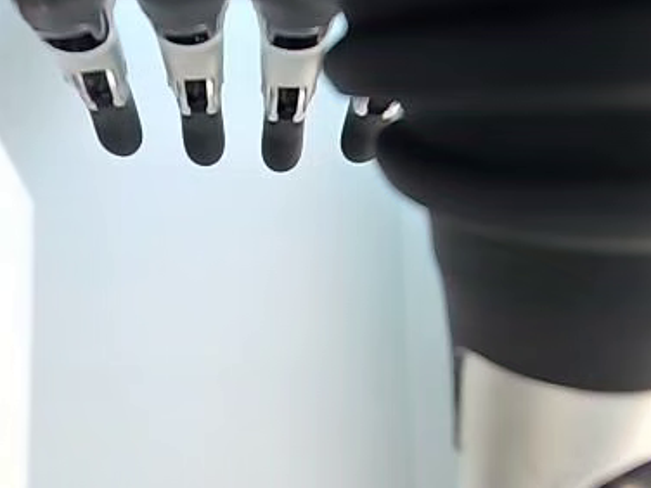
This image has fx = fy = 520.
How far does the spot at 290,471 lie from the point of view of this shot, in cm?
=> Approx. 166.9 cm.
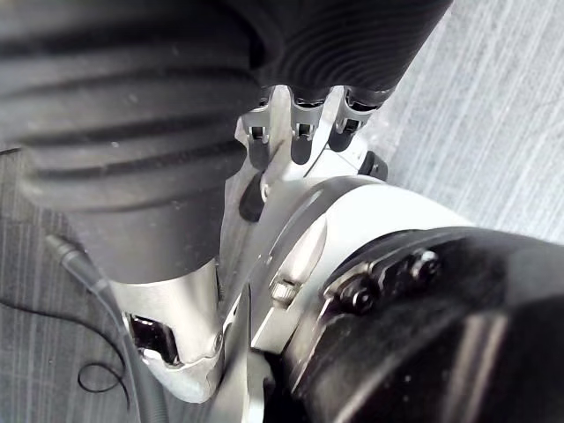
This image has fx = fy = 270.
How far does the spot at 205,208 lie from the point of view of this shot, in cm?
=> Approx. 6.0 cm.
